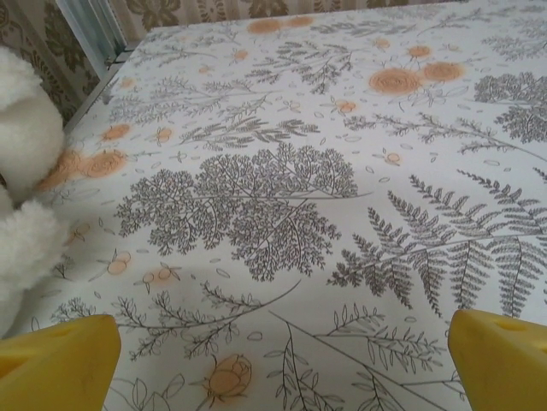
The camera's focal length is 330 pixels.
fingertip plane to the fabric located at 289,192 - 5 in
